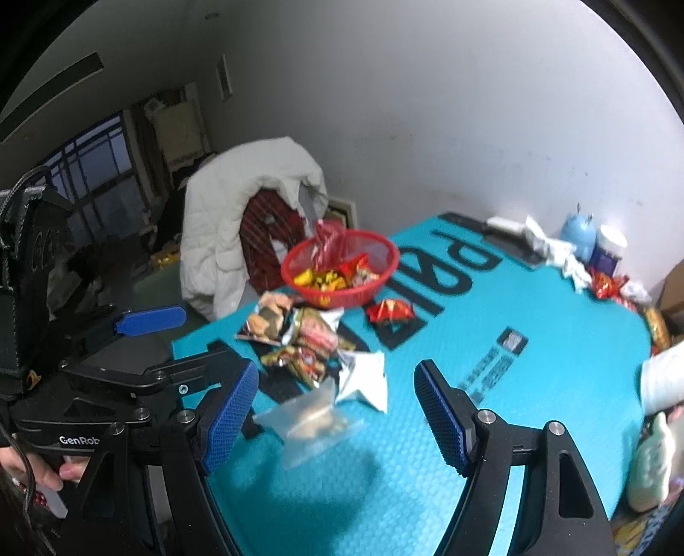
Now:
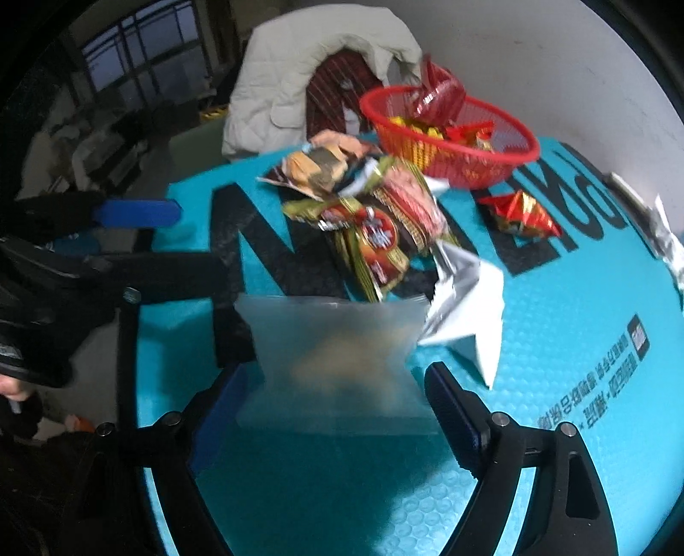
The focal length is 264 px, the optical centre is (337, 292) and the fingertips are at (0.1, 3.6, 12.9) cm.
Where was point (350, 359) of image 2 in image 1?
[311, 418]
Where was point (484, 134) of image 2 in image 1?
[362, 263]
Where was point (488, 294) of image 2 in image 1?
[363, 369]
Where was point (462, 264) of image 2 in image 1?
[350, 359]
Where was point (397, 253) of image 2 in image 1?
[318, 364]
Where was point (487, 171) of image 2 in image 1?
[363, 295]
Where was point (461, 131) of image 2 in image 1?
[348, 265]
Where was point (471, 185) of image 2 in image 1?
[360, 303]
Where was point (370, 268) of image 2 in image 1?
[308, 375]
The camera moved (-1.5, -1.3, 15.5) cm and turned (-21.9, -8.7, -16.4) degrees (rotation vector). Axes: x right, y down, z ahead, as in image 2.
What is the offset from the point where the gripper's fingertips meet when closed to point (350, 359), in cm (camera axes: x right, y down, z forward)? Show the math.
Match in image 1: (311, 418)
Lens distortion: too large to triangulate
Depth ≈ 13.4 cm
Right of the camera = (x - centre x) × depth / focal length = (350 - 337) × 13.4 / 264 = 0.7 cm
Down from the camera = (y - centre y) × depth / focal length = (359 - 292) × 13.4 / 264 = 3.4 cm
Offset = (right, down, depth) - fingertips = (0.7, 3.4, 13.4) - (0.1, 3.6, 12.9) = (0.6, -0.2, 0.5) cm
Between the fingers? maybe
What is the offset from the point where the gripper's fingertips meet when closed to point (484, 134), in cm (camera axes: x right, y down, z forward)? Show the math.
Match in image 1: (362, 263)
Lens distortion: too large to triangulate
Depth ≈ 18.9 cm
Right of the camera ≈ 14.0 cm
Down from the camera ≈ -15.0 cm
Offset = (right, down, depth) - fingertips = (14.0, -15.0, 18.9) - (0.1, 3.6, 12.9) = (13.9, -18.6, 6.0) cm
Between the fingers? no
